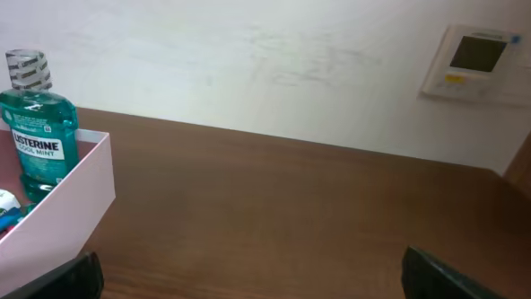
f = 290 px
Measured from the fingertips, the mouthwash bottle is 11.2 inches away.
